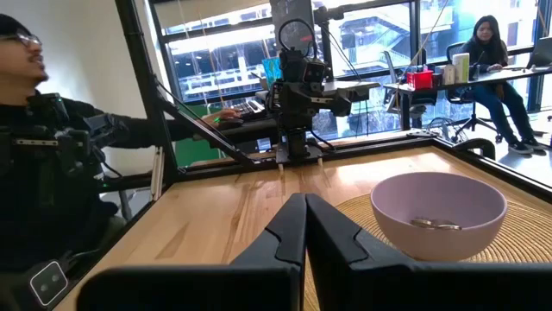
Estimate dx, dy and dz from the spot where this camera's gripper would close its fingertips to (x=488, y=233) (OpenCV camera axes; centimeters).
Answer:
(20.1, 5.9, 17.2)

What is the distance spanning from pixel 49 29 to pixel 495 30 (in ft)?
12.25

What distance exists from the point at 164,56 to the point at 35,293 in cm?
319.7

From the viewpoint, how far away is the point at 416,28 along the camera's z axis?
3.20 metres

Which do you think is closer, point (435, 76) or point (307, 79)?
point (307, 79)

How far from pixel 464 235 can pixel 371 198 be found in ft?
0.36

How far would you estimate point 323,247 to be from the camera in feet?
0.25

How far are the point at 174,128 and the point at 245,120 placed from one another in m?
0.35

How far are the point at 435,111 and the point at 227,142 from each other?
9.986ft

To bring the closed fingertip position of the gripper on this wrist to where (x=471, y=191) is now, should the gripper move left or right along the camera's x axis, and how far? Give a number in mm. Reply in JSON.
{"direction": "right", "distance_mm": 234}

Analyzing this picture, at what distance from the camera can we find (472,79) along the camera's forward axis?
2.22m

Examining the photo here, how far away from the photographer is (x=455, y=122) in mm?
3105

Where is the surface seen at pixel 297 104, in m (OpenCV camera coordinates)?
(0.037, -0.104, 0.561)

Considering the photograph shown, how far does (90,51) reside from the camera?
269.3cm

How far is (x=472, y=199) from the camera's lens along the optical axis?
352mm

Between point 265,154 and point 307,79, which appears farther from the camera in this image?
point 265,154

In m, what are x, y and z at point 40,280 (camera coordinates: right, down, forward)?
(-0.300, 0.155, 0.350)

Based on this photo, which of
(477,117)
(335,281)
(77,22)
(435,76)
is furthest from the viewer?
(477,117)

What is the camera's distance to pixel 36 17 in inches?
89.68

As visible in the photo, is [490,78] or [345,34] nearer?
[490,78]

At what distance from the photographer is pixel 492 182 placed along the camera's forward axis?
0.50m

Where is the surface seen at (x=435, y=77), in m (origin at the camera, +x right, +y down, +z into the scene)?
(1.185, -0.600, 2.122)

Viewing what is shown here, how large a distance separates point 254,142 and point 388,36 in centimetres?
292.0

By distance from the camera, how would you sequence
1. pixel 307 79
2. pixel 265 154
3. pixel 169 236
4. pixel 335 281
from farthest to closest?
pixel 265 154, pixel 307 79, pixel 169 236, pixel 335 281

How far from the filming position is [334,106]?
57.6 cm

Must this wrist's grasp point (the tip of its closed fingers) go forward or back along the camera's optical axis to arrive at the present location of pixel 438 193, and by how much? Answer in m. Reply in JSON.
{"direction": "forward", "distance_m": 0.282}

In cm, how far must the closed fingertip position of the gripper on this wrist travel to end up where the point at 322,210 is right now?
2.1
